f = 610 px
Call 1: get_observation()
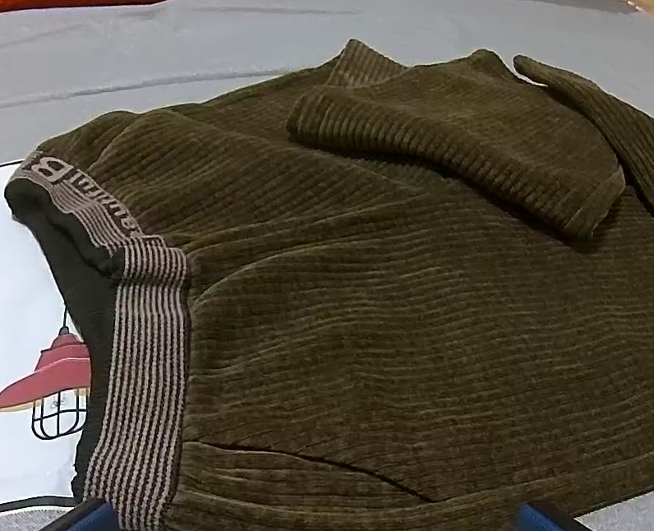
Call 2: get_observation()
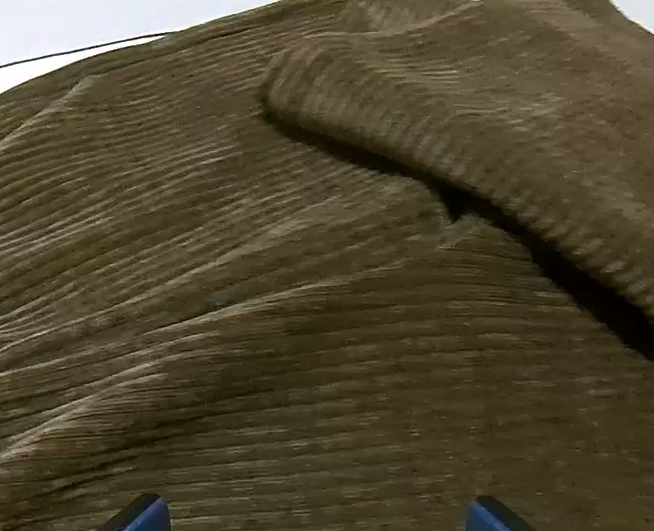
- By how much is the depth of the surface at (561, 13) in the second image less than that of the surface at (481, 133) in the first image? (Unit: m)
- 0.089 metres
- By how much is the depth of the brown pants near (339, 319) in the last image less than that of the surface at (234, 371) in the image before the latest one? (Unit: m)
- 0.087 metres
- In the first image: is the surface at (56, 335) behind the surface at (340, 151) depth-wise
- No
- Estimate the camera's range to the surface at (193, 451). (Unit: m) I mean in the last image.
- 0.191 metres
